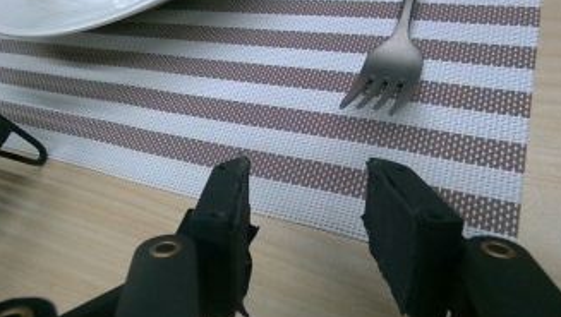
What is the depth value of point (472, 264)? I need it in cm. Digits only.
6.4
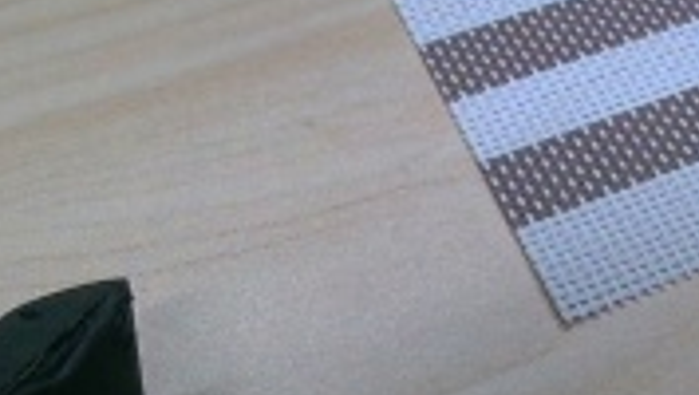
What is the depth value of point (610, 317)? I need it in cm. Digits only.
10.5
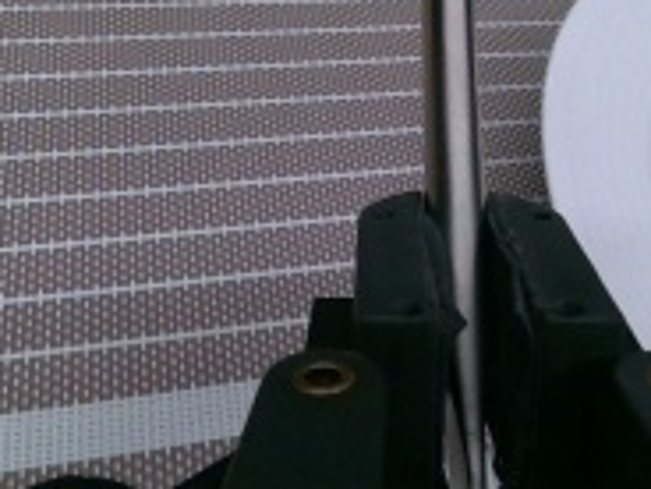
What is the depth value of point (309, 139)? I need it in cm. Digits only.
19.7
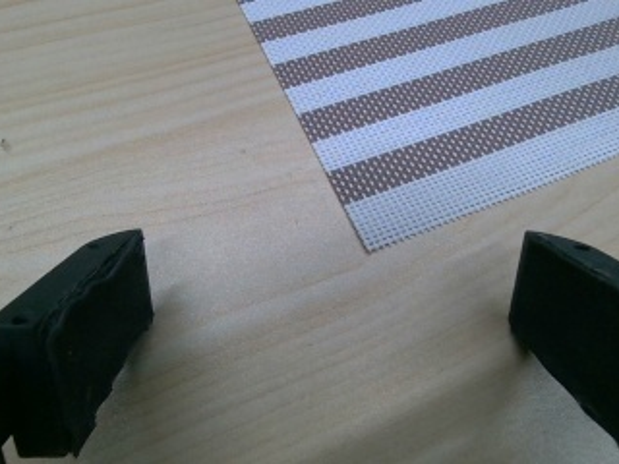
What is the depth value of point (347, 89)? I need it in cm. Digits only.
13.4
